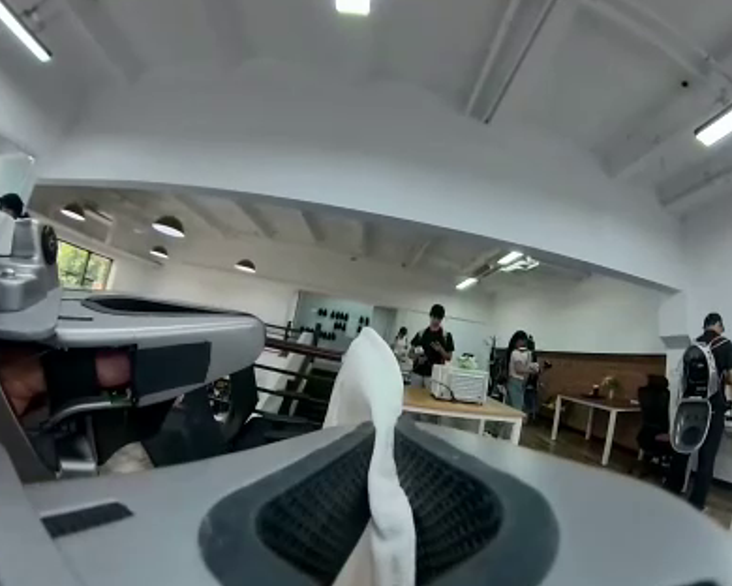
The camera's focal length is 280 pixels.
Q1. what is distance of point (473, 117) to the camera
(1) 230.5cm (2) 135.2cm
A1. (1) 230.5cm

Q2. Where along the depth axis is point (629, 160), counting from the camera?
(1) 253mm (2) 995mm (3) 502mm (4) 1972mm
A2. (4) 1972mm

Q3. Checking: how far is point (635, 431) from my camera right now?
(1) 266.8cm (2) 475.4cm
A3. (1) 266.8cm

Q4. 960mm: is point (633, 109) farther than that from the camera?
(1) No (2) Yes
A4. (2) Yes

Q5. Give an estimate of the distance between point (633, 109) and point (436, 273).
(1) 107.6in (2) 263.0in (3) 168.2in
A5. (3) 168.2in

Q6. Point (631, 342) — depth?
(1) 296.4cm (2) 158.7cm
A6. (1) 296.4cm

